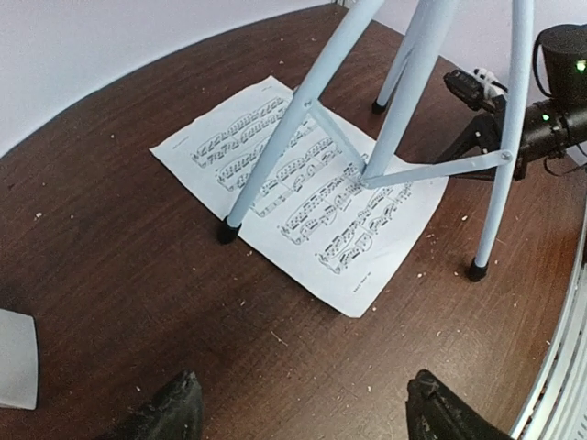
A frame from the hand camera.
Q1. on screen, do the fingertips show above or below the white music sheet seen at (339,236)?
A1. below

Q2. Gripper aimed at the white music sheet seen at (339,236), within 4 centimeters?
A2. no

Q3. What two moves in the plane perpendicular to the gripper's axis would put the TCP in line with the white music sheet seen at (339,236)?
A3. right: 3.5 centimeters; down: 4.4 centimeters

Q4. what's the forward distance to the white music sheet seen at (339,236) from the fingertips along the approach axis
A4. about 21.0 centimeters

